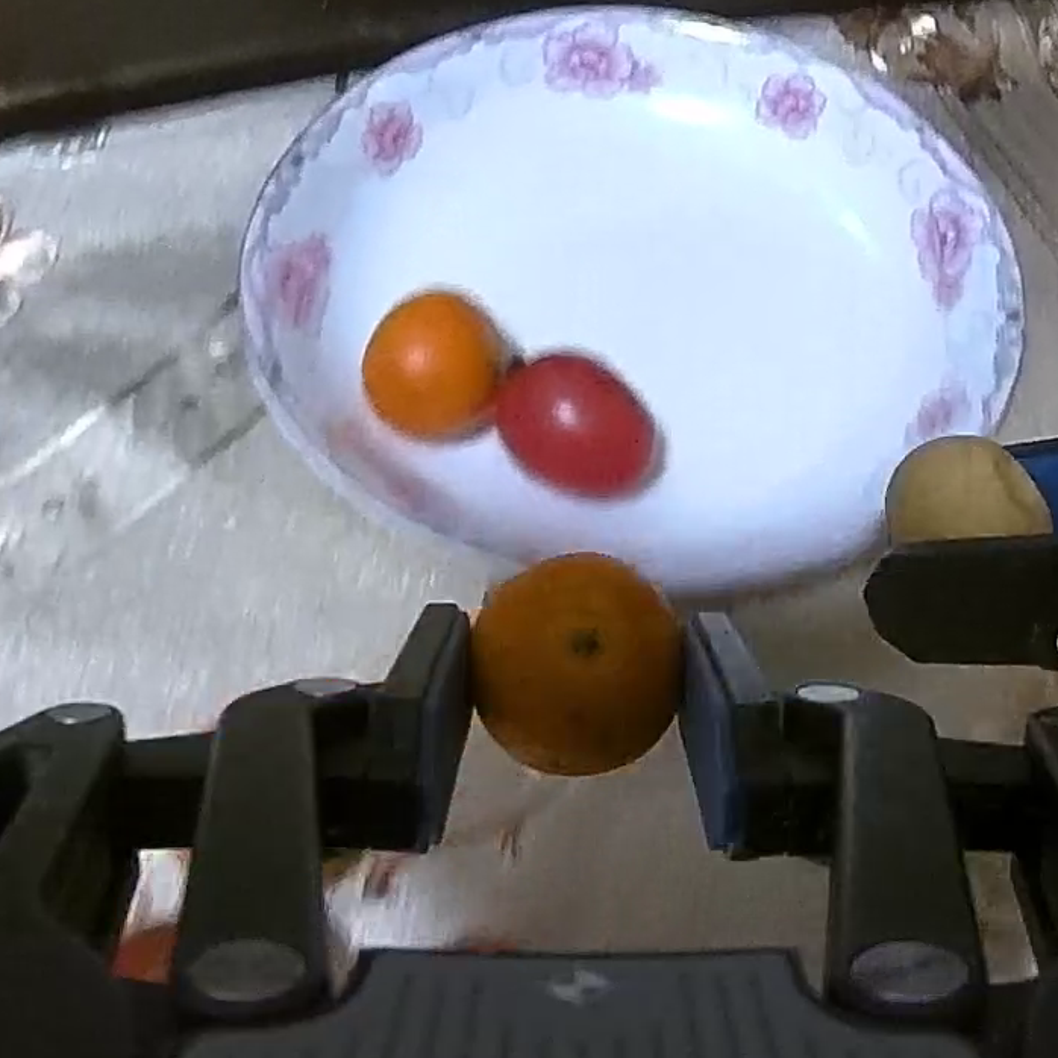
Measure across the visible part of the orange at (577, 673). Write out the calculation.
Real span: about 2.9 cm
Edges: (577, 554), (577, 776)
Apparent span = 776 - 554 = 222 px
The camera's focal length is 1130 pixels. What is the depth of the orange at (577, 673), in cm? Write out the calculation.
Distance from the camera = focal length * real span / apparent span = 1130 * 2.9 / 222 = 14.8 cm
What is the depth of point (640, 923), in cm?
19.4
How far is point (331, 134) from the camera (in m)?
0.280
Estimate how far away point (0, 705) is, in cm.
21.0
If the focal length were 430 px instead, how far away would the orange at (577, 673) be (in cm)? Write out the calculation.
Distance from the camera = focal length * real span / apparent span = 430 * 2.9 / 222 = 5.6 cm
